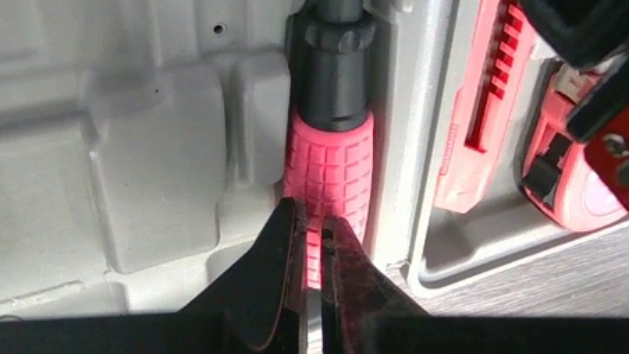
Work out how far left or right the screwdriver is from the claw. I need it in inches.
0.2 inches right
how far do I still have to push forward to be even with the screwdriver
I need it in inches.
Approx. 0.7 inches
